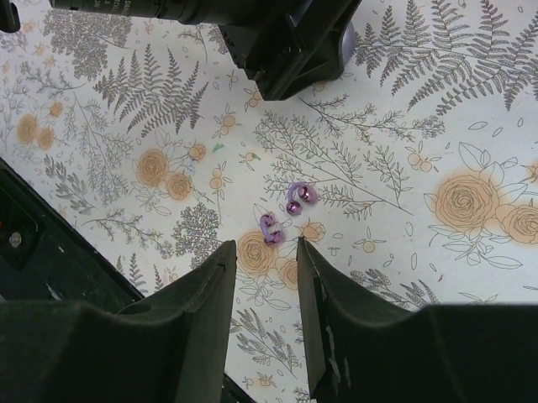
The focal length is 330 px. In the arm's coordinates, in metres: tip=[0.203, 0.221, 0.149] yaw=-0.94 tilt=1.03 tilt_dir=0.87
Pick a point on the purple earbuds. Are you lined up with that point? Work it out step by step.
Purple earbuds: at (298, 196)
Where the gripper would land if lowered vertically: (328, 246)
Offset right in the image: about -0.024 m
Offset up in the image: about 0.041 m
Image right, in the arm's axes = (cos(yaw), sin(yaw)) = (cos(-0.94), sin(-0.94)) = (0.590, -0.808)
Image up, in the arm's axes = (-sin(yaw), cos(yaw)) = (0.808, 0.590)
Move = offset right * image right + offset up * image up = -0.024 * (0.590, -0.808) + 0.041 * (0.808, 0.590) = (0.019, 0.044) m
Target = tip + move = (0.203, 0.221) + (0.019, 0.044) = (0.222, 0.265) m
Length of the move = sqrt(0.019^2 + 0.044^2) = 0.048 m
Lined up (within 0.02 m)? 0.048 >= 0.02, so no
